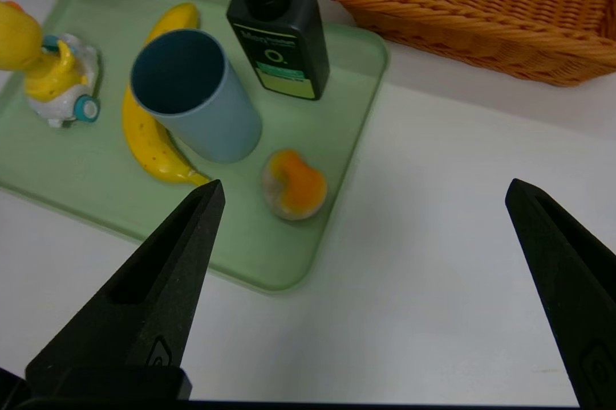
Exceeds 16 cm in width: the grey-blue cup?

No.

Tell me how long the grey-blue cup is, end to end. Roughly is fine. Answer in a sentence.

Taking its longest dimension, the grey-blue cup measures about 11 cm.

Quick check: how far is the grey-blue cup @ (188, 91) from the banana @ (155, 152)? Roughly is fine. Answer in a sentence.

The actual distance between the grey-blue cup @ (188, 91) and the banana @ (155, 152) is close to 6 cm.

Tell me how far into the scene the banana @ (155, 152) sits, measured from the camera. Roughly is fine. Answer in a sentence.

The distance between the lens and the banana @ (155, 152) is 33 cm.

